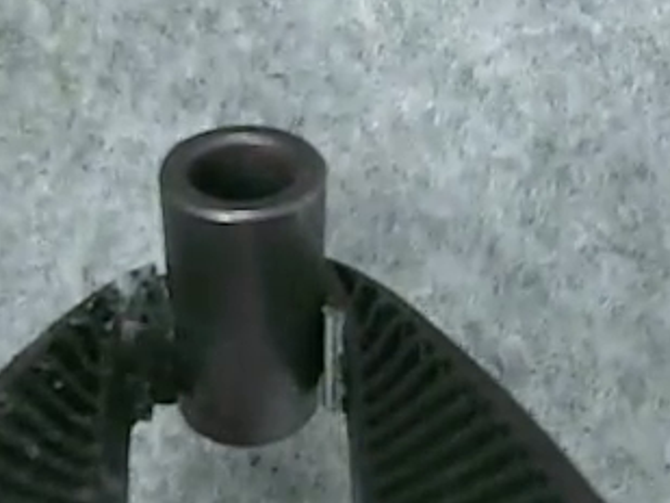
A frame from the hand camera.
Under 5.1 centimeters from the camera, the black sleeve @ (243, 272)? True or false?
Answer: False.
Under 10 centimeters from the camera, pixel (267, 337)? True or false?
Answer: False.
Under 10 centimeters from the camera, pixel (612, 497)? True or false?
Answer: False.
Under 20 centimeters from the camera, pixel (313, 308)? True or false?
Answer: True.
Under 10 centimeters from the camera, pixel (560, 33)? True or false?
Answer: False.
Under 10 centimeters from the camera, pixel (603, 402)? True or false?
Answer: False.
